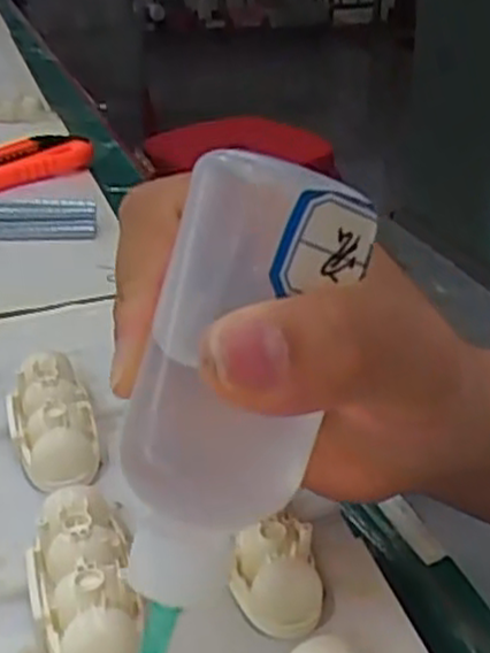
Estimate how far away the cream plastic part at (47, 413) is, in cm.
26.7
